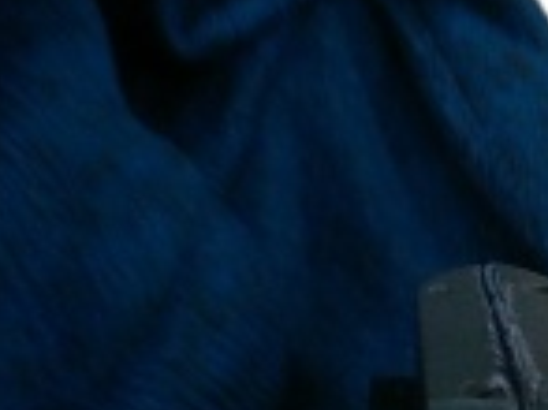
**Question:** Next, the distance between the spot at x=389, y=221 and the spot at x=240, y=35. Use inches. Roughly is fine. Reply in plain English.
**Answer:** Approximately 2 inches.

**Question:** For the spot at x=408, y=240 and the spot at x=136, y=344, whose distance to the camera is larger? Reply in plain English.
**Answer:** The spot at x=408, y=240, by depth.

**Question:** Compared with the spot at x=527, y=374, is the spot at x=240, y=35 farther from the camera? (yes/no)
**Answer:** yes

**Question:** Which is further into the scene, the spot at x=72, y=285 or the spot at x=389, y=221? Reply in plain English.
**Answer:** The spot at x=389, y=221 sits farther back.

**Question:** How far is the spot at x=72, y=285 to the spot at x=408, y=240 in inches? Roughly is fine. Reply in plain English.
**Answer:** Roughly 3 inches.

**Question:** From the camera, how far is the spot at x=370, y=169 in inches? Roughly is fine. Reply in plain English.
**Answer:** About 6 inches from the camera.

